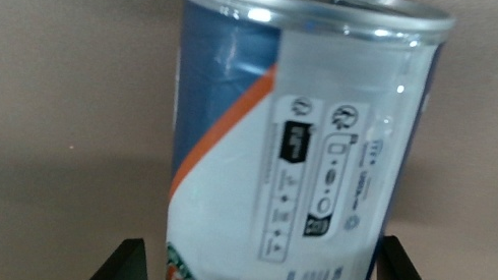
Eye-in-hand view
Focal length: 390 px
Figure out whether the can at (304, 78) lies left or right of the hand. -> Right, I think.
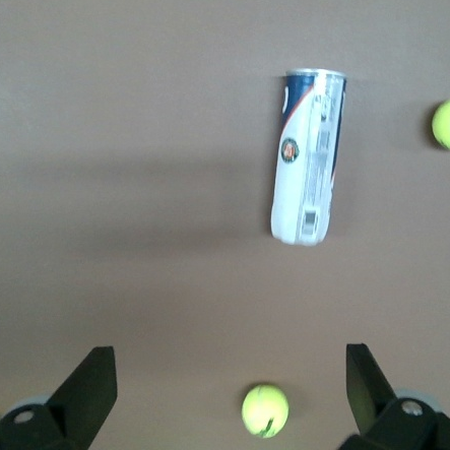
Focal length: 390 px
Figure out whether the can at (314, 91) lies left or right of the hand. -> Right, I think.
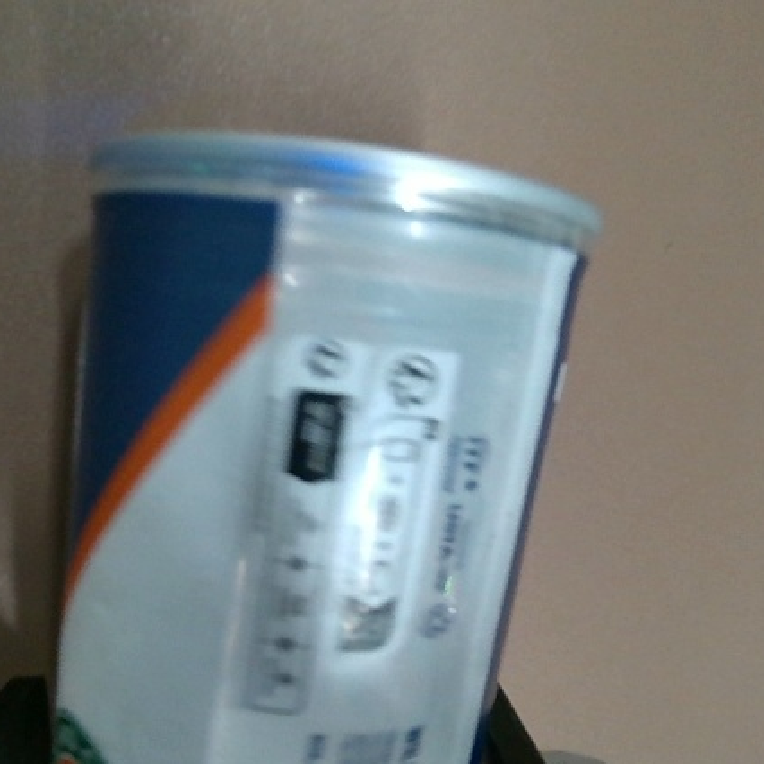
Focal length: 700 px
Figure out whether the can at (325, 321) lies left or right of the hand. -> Right, I think.
